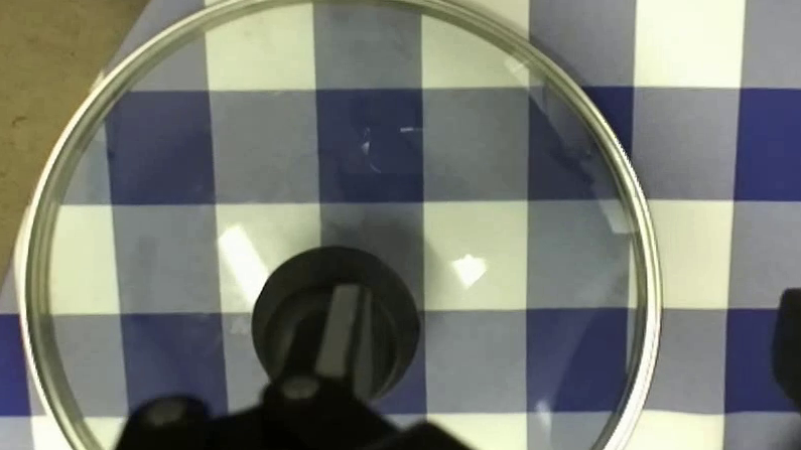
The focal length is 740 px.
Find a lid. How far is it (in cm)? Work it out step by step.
Pixel: (470, 139)
Edges: (29, 227), (651, 236)
Size in the image = √((651 − 29)² + (236 − 227)²) = 622 px
Real size ≈ 24.0 cm
Distance from the camera = focal length × real size ÷ size in the image = 740 × 24.0 ÷ 622 = 28.6 cm
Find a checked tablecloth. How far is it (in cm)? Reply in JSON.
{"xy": [791, 149], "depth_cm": 28.6}
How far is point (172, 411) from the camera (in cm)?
10.5
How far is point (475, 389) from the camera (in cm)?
30.2
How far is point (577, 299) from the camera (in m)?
0.295
